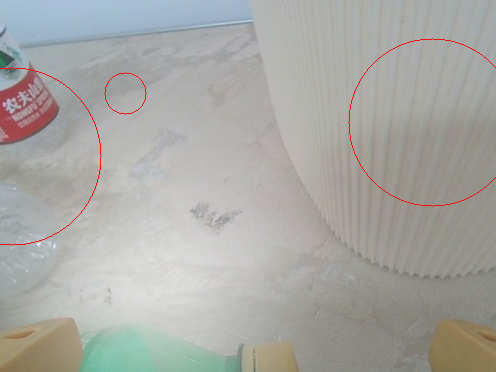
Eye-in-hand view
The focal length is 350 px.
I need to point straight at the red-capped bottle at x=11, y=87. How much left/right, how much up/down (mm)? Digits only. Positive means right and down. [-174, -39]
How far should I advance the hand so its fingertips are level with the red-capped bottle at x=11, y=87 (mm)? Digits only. 189
